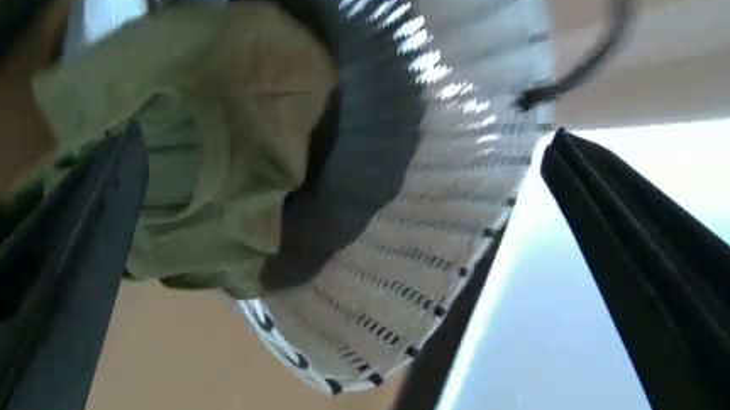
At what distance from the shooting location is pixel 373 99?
1.952ft

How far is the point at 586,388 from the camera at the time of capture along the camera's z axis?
2.543 ft

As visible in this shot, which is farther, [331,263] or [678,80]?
[678,80]

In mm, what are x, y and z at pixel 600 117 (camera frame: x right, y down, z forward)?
(332, -126, 815)

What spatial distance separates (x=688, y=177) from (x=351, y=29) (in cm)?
49.7

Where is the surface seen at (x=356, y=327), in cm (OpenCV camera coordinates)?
(-0.8, 9.4, 43.3)

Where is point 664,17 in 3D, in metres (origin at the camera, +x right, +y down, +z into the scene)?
(0.331, -0.209, 0.634)

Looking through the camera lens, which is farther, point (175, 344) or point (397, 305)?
point (175, 344)

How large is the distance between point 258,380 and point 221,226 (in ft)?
1.886

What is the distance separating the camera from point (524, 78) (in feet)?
1.469

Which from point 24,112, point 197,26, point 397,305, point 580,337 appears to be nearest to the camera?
point 197,26

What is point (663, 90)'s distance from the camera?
2.381ft

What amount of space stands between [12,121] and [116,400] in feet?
1.182

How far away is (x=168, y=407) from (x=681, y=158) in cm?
75.6

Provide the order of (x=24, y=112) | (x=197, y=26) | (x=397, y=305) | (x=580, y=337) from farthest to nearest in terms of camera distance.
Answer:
(x=580, y=337) → (x=24, y=112) → (x=397, y=305) → (x=197, y=26)

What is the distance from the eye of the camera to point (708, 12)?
0.610 metres

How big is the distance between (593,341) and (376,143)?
0.436m

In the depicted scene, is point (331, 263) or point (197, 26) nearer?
point (197, 26)

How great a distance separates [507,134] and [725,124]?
1.409 feet

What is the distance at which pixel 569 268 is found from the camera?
84.6 centimetres

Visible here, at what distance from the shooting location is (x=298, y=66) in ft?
0.812

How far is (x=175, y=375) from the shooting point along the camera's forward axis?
70.8 centimetres

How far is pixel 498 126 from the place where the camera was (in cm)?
47.1
